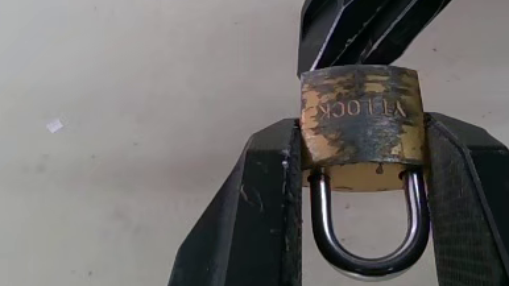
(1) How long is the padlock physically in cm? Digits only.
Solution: 3.7
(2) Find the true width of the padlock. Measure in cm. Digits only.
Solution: 2.0
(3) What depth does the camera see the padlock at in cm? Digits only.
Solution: 9.3
